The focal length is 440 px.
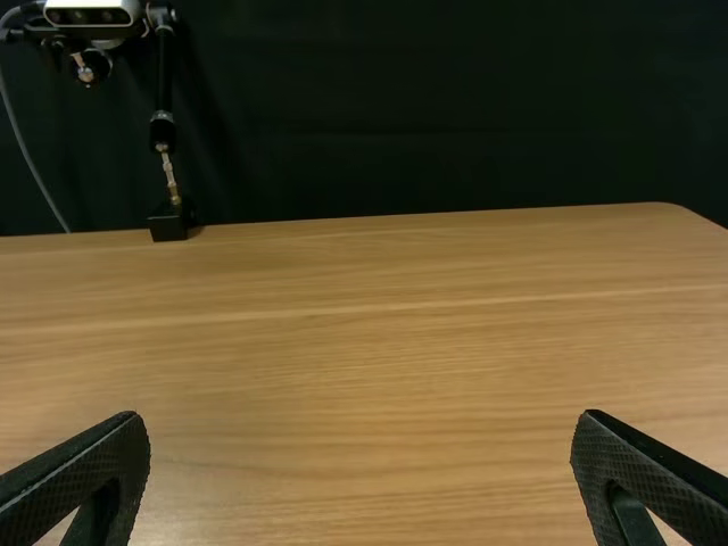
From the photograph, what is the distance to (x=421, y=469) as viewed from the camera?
0.27 metres

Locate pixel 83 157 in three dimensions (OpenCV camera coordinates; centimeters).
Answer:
(-42.4, -18.3, 67.9)

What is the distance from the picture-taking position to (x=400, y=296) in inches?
17.50

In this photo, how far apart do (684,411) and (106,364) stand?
1.451 feet

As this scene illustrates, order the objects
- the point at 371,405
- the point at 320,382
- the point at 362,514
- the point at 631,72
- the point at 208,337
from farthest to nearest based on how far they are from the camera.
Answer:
the point at 631,72 → the point at 208,337 → the point at 320,382 → the point at 371,405 → the point at 362,514

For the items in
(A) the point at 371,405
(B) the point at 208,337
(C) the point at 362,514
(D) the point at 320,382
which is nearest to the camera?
(C) the point at 362,514

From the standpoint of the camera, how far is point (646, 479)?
2.76 inches

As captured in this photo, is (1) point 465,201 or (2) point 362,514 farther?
(1) point 465,201

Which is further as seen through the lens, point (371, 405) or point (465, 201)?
point (465, 201)

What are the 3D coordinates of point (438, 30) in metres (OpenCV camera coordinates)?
(0.115, -0.346, 0.618)

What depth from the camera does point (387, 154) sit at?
2.295ft

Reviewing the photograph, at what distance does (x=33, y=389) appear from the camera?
0.34 meters

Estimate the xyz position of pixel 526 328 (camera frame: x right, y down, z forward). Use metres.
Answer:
(0.150, 0.047, 0.391)

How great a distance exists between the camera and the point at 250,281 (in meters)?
0.48

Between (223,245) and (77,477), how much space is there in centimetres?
51.2

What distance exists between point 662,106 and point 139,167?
81.3 cm

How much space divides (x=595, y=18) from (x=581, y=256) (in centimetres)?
36.5

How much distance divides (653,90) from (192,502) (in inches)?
31.04

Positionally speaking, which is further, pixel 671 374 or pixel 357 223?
pixel 357 223

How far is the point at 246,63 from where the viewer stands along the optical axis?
0.64 metres

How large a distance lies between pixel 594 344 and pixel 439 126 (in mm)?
429

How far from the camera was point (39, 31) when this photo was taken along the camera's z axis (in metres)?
0.43

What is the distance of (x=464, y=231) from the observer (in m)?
0.57
